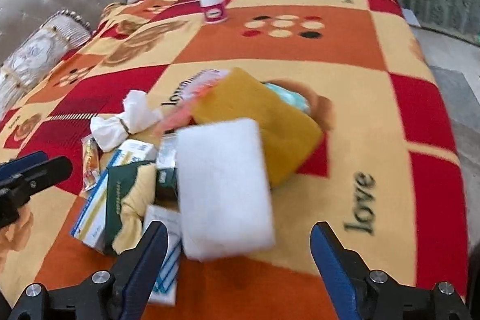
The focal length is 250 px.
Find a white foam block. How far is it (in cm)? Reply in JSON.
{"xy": [225, 200], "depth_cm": 14.8}
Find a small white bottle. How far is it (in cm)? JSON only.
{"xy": [211, 0], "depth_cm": 43.4}
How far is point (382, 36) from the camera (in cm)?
33.4
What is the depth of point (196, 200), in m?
0.148
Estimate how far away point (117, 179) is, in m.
0.216
